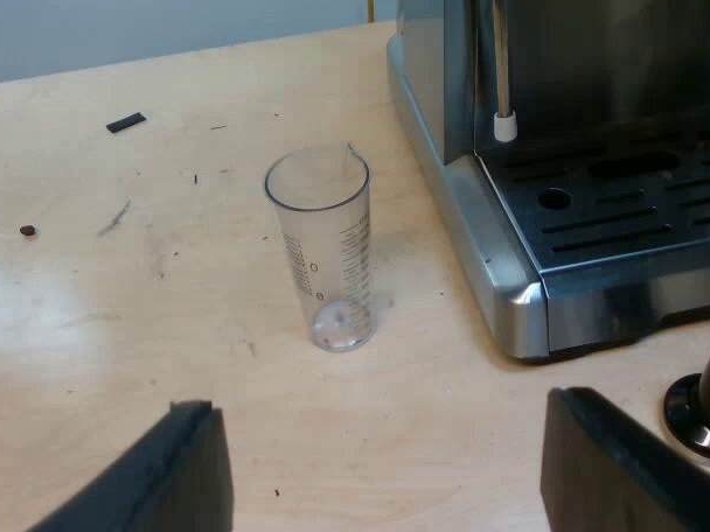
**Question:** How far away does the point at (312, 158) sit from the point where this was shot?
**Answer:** 361 millimetres

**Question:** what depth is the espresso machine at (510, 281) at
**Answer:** 369 millimetres

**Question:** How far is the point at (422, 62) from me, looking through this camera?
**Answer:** 465 millimetres

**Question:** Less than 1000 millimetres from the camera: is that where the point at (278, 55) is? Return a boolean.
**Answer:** true

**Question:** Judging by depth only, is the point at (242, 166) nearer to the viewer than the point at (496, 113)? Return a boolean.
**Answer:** false

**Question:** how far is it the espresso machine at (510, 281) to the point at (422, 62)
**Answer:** 174 millimetres

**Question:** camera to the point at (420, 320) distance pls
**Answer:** 427 millimetres

